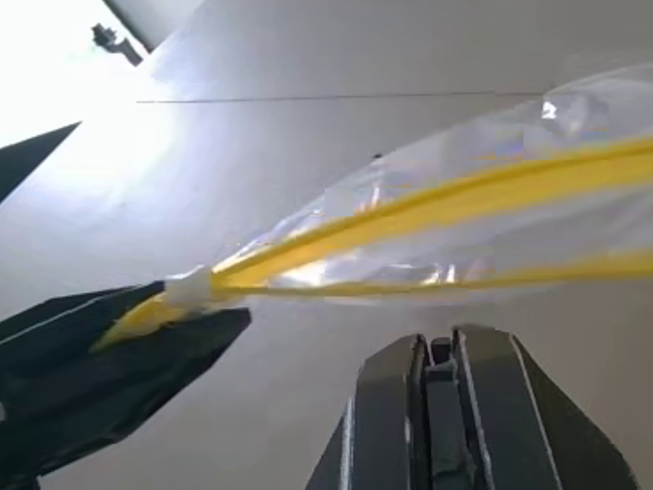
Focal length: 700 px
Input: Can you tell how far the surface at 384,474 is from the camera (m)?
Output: Estimated at 0.065 m.
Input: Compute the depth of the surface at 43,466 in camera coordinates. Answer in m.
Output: 0.155 m.
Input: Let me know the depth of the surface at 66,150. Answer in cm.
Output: 63.8 cm or so.
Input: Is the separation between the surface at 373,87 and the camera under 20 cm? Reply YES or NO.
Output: NO
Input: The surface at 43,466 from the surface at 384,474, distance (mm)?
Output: The distance is about 116 mm.
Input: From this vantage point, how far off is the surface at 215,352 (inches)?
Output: It's roughly 6.2 in from the lens.
